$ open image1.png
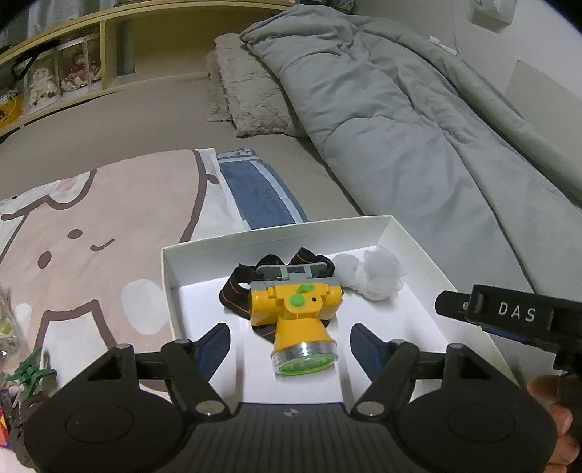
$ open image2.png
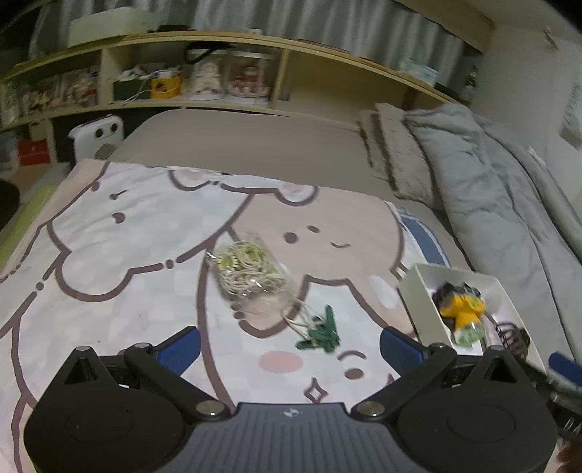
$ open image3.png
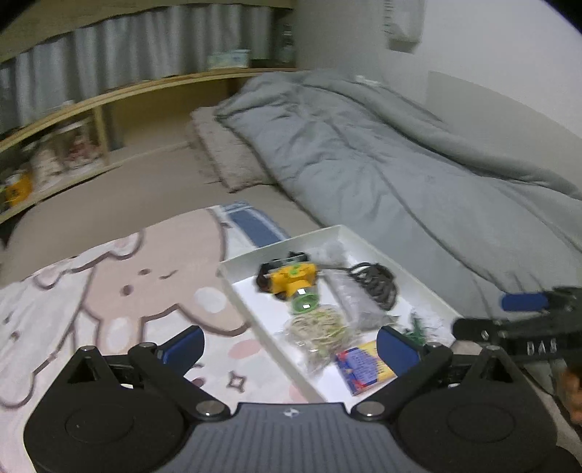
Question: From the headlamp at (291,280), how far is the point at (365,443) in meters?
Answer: Approximately 0.355 meters.

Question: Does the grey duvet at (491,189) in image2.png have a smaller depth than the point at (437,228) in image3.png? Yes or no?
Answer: No.

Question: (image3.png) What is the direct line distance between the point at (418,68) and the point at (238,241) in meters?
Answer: Approximately 0.911 meters.

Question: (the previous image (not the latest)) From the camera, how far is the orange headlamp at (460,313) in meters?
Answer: Approximately 0.347 meters.

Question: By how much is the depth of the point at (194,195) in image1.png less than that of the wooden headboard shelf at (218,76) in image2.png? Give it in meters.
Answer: 0.529 meters.

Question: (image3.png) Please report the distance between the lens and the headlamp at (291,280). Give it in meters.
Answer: Approximately 0.402 meters.

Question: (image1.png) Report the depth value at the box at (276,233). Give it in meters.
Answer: Approximately 0.254 meters.

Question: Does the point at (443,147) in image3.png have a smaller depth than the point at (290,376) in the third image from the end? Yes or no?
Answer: No.

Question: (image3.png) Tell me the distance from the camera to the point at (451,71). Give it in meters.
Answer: Approximately 0.627 meters.

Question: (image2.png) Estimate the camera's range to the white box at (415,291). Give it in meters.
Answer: Approximately 0.360 meters.

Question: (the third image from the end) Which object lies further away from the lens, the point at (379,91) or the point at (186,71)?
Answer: The point at (186,71).

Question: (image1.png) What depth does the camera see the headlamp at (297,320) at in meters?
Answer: Approximately 0.194 meters.

